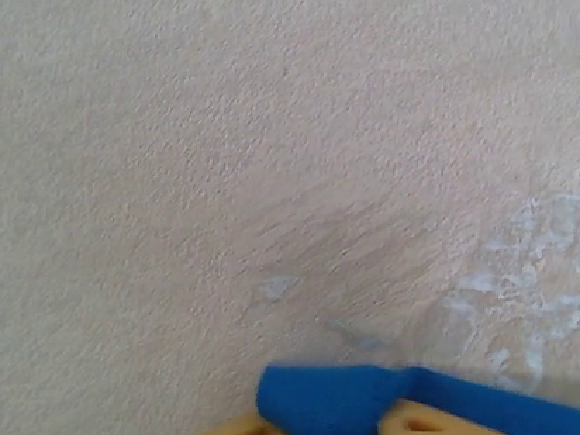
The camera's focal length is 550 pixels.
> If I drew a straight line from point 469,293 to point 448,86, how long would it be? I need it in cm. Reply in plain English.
Point 469,293 and point 448,86 sit about 3.8 cm from each other.
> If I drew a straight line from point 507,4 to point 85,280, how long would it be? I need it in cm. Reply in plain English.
Point 507,4 and point 85,280 sit about 9.2 cm from each other.
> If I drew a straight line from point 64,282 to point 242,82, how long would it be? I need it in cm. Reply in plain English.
Point 64,282 and point 242,82 sit about 4.9 cm from each other.
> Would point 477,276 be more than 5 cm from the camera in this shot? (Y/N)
Y
